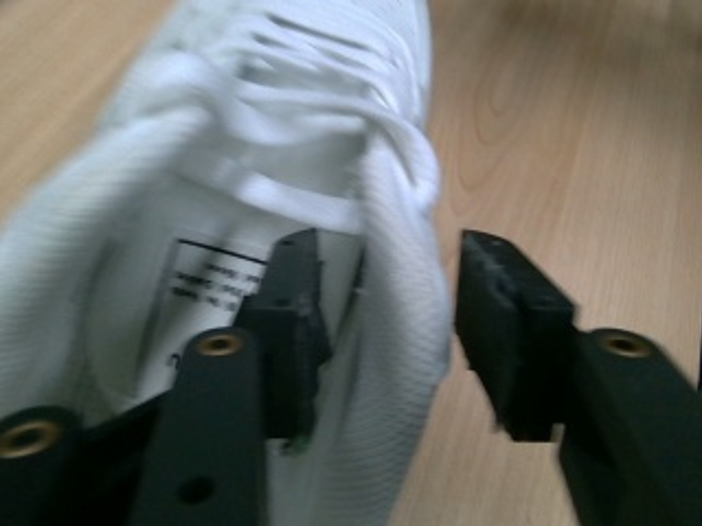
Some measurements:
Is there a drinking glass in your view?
No, there is no drinking glass in view.

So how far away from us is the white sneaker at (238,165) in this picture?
10.3 cm.

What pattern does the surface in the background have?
Light brown wood grain

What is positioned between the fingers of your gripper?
The side of a white shoe's opening is between the open gripper fingers.

